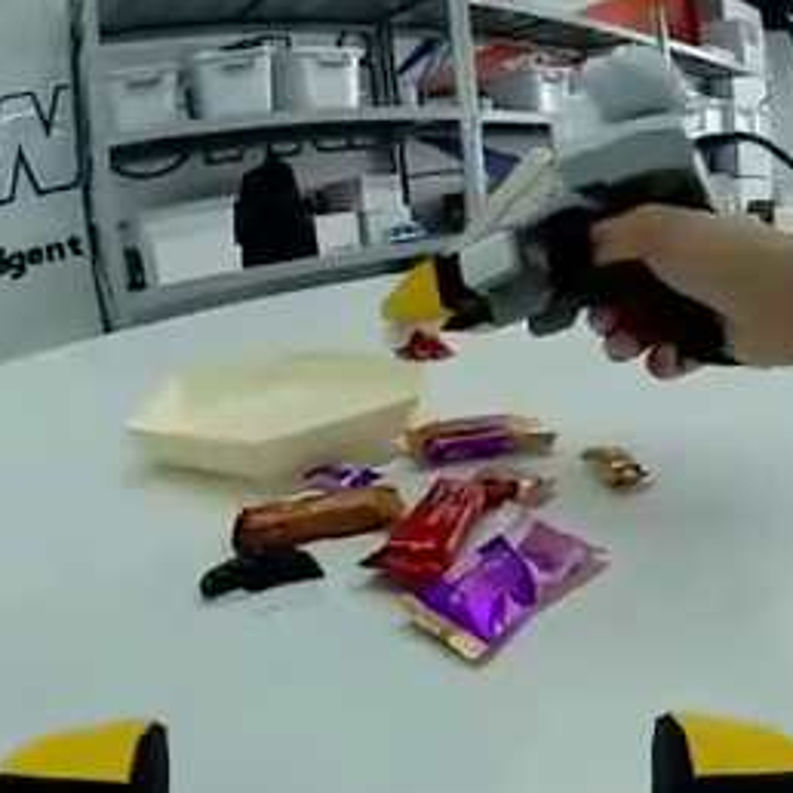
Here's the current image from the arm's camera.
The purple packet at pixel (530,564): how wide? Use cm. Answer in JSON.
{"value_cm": 3.5}
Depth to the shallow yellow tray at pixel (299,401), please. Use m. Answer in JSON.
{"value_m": 0.503}
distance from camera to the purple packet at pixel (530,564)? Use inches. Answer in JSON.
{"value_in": 9.9}
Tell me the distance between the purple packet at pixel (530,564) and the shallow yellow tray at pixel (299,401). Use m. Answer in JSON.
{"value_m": 0.295}
